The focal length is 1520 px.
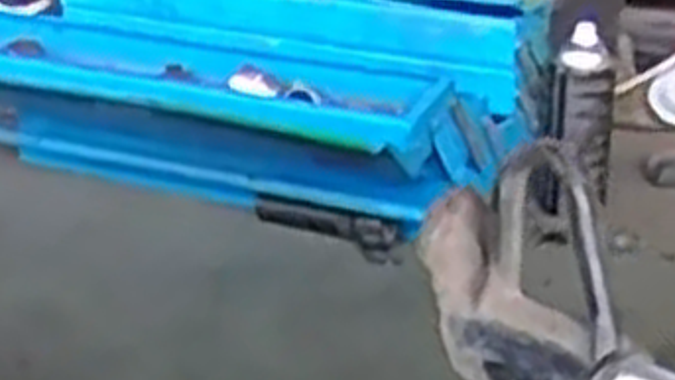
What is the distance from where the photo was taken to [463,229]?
417 mm

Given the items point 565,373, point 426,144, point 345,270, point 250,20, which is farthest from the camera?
point 250,20

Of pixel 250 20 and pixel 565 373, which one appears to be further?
pixel 250 20

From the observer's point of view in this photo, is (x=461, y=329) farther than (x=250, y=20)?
No

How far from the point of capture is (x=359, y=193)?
1.387 m

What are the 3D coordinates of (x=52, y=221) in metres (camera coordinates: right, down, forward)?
(-0.293, 0.032, 1.543)

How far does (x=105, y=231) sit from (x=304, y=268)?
0.224 m

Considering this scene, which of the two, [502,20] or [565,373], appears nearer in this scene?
[565,373]

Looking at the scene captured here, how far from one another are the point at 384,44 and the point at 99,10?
0.322m

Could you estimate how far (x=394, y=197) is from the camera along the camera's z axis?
137.1 cm

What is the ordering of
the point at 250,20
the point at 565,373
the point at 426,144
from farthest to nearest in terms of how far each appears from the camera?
the point at 250,20, the point at 426,144, the point at 565,373

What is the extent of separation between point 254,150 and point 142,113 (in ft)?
0.373

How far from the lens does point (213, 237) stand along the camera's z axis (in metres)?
1.472

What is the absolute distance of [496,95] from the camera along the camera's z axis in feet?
4.773

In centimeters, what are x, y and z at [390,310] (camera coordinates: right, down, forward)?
(4.8, 10.8, 137.0)

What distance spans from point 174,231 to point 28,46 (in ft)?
0.751

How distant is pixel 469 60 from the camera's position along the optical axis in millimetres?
1464

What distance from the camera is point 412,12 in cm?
154.6

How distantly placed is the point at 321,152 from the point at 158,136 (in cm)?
20.1

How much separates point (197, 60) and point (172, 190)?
0.480 feet

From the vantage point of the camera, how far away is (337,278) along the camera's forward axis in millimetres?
1407

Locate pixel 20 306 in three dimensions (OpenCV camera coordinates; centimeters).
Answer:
(-27.7, 10.1, 130.7)

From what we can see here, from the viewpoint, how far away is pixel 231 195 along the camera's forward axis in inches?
58.35
